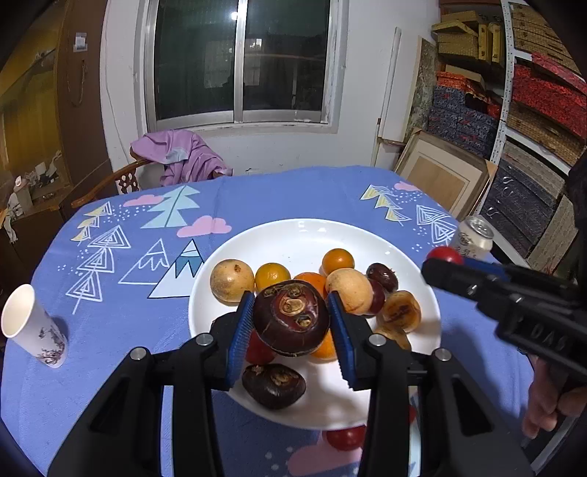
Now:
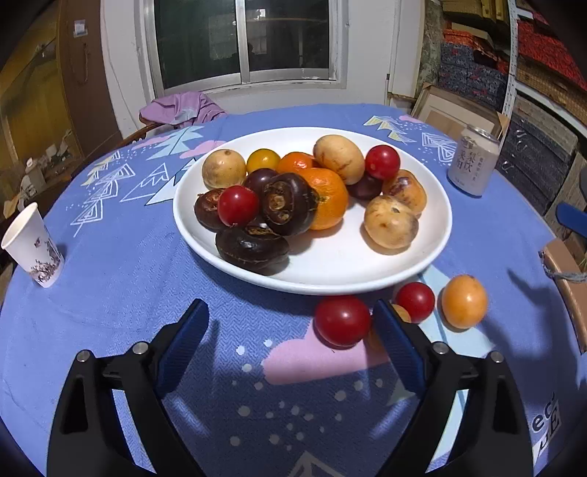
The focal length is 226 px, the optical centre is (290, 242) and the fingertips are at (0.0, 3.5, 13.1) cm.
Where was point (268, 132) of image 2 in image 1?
[272, 227]
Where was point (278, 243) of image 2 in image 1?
[298, 388]
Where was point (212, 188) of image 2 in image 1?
[223, 301]
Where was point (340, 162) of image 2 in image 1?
[353, 305]
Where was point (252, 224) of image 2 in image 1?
[273, 365]
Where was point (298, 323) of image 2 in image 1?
[311, 434]
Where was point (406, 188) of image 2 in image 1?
[405, 316]
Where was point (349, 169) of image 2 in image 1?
[360, 309]
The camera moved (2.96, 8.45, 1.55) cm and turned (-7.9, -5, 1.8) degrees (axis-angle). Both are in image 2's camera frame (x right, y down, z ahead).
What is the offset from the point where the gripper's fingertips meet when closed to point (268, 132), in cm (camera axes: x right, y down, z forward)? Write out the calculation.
Same point in image 1: (272, 227)
Lens distortion: too large to triangulate
Depth by eye ≈ 27.5 cm
Right of the camera ≈ -2.9 cm
Down from the camera ≈ -14.6 cm
Offset = (right, down, depth) − fingertips = (-2.9, -14.6, 27.5) − (0.0, 3.5, 13.1) = (-2.9, -18.1, 14.4) cm
If I closed now, would that point be between the fingertips? no
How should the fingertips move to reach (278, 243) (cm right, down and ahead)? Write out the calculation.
Same point in image 1: (298, 388)
Lens distortion: too large to triangulate
Depth by eye ≈ 13.6 cm
Right of the camera = (x − centre x) × depth / focal length = (278 − 290) × 13.6 / 226 = -0.7 cm
Down from the camera = (y − centre y) × depth / focal length = (243 − 242) × 13.6 / 226 = 0.1 cm
Offset = (right, down, depth) − fingertips = (-0.7, 0.1, 13.6) − (0.0, 3.5, 13.1) = (-0.7, -3.4, 0.5) cm
If I closed now, would that point be between the fingertips? no
